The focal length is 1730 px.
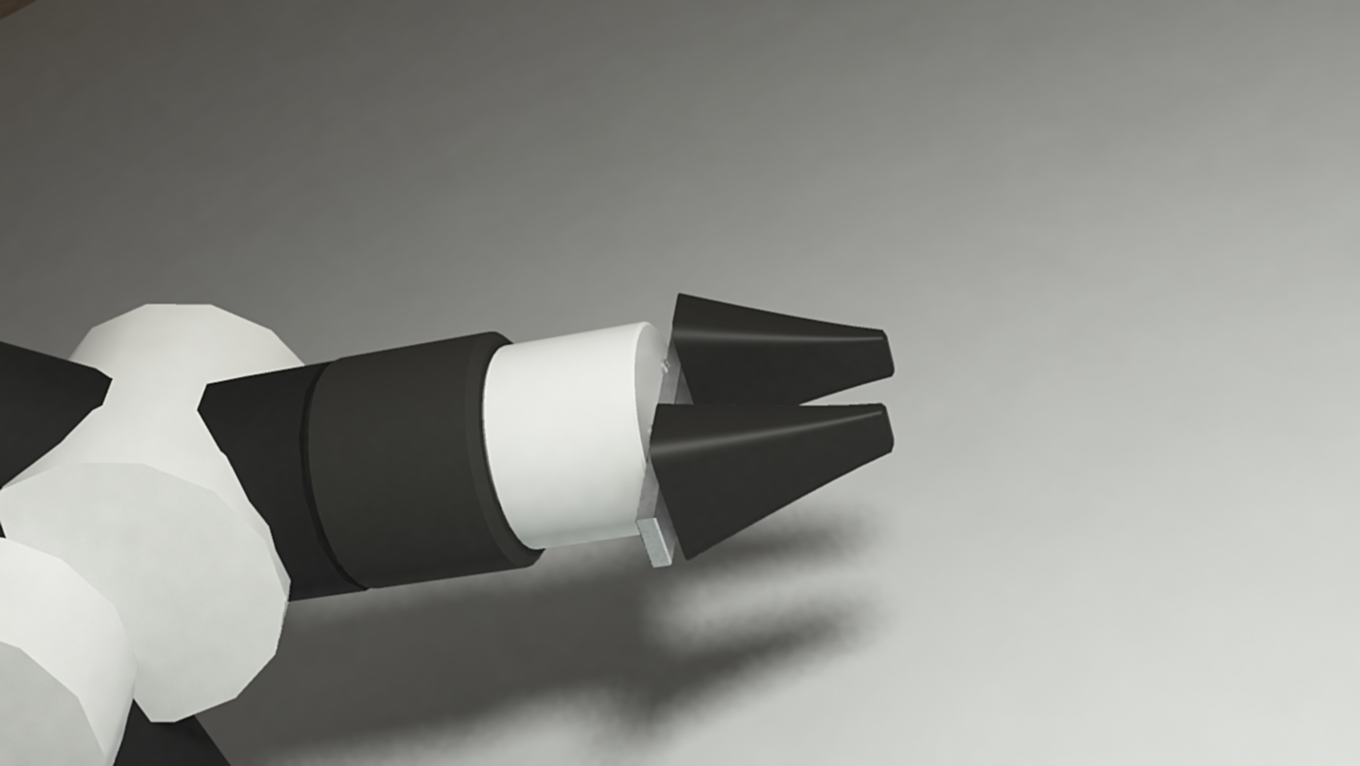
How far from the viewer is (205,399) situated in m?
0.544

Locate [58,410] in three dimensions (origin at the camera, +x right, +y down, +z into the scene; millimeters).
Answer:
(-187, 8, 521)

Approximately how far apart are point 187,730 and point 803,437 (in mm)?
231

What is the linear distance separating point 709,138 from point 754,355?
0.581m

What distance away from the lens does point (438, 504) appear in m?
0.510

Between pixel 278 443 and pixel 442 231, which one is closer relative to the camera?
pixel 278 443

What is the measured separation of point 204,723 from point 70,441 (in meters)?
0.274

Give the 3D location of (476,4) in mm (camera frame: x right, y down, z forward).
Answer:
(-192, -356, 1629)

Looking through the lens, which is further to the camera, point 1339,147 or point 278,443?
point 1339,147

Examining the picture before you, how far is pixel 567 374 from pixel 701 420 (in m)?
0.045

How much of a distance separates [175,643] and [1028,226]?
1.516 ft

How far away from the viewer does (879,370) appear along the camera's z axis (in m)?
0.530

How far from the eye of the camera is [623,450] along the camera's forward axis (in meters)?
0.500

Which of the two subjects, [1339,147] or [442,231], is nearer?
[1339,147]

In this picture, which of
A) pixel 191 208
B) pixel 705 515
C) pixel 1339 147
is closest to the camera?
pixel 705 515

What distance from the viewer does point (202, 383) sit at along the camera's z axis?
21.75 inches

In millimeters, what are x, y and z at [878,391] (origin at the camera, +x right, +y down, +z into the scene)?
(87, 4, 756)

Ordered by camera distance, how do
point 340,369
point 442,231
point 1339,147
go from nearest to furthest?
point 340,369 < point 1339,147 < point 442,231

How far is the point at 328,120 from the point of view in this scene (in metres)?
1.499

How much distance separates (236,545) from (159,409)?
0.050 meters

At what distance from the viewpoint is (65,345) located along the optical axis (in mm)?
1273

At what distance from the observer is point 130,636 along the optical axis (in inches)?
20.92

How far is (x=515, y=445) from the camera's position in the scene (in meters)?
0.508
